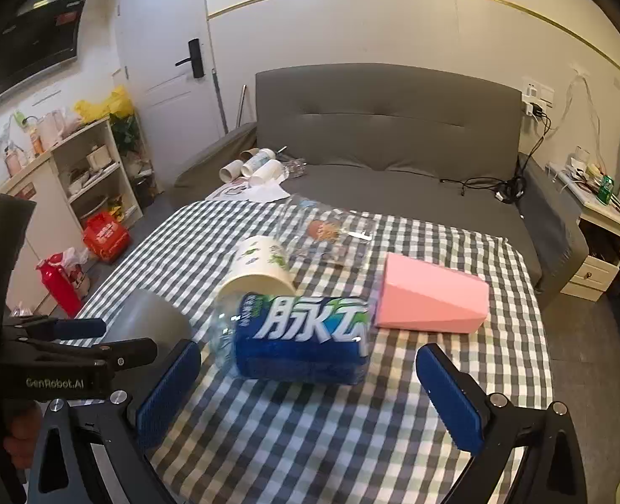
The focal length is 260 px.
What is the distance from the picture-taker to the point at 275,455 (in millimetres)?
146

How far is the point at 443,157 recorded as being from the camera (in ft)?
2.901

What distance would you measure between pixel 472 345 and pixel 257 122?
1222mm

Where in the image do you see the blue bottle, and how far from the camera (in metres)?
(301, 338), 0.157 metres

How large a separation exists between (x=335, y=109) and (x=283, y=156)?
0.315m

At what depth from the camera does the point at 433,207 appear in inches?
29.97

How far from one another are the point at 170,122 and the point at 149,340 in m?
1.796

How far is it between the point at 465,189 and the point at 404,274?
0.858 m

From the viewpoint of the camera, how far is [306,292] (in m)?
0.273

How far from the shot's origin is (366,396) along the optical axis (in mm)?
180

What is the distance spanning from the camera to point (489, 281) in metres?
0.255

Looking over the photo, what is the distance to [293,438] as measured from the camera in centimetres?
15.7

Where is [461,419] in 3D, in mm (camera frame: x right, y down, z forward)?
(50, 53, 60)

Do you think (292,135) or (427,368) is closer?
(427,368)

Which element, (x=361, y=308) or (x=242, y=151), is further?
(x=242, y=151)

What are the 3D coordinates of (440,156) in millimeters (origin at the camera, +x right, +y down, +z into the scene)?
(512, -383, 889)

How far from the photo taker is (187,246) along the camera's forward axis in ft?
1.177

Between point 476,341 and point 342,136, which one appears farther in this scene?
point 342,136
